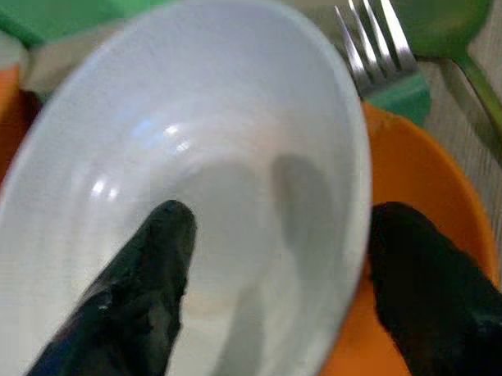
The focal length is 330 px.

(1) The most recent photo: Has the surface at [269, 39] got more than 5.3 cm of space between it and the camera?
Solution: yes
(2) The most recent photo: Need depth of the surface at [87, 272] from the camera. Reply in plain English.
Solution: Relative to the camera, the surface at [87, 272] sits at a depth of 16.5 cm.
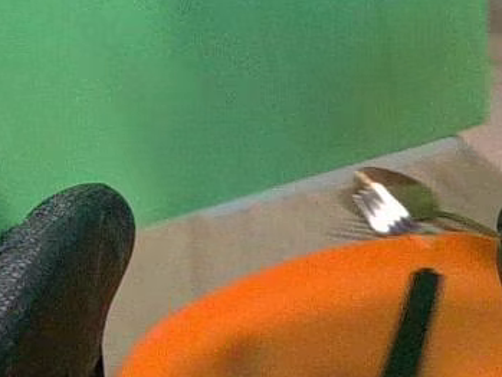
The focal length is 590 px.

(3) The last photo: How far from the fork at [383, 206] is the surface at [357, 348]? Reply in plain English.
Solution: The surface at [357, 348] and the fork at [383, 206] sit about 13.6 cm from each other.
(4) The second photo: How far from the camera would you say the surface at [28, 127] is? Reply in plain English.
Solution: The surface at [28, 127] is at a depth of 39.7 cm.
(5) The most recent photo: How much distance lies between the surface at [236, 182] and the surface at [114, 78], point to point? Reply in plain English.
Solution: A straight line from the surface at [236, 182] to the surface at [114, 78] would be 11.6 cm long.
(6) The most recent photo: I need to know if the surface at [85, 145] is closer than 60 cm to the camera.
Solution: yes
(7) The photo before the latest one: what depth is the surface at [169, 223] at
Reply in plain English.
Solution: The picture puts the surface at [169, 223] at a depth of 8.8 cm.
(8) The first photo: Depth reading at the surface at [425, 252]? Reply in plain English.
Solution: Looking through the camera, the surface at [425, 252] is about 7.1 cm away.
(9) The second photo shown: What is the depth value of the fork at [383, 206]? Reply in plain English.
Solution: Judging by eye, the fork at [383, 206] is 40.3 cm from the camera.
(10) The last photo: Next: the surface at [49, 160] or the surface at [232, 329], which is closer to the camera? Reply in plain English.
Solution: Of the surface at [49, 160] and the surface at [232, 329], the shallower in depth is the surface at [232, 329].
